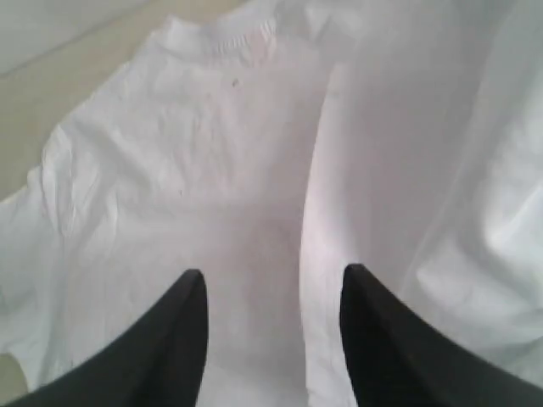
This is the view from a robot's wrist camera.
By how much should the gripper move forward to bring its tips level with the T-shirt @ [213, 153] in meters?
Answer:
0.169
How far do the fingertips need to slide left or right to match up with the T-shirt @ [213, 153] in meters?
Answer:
left 0.038
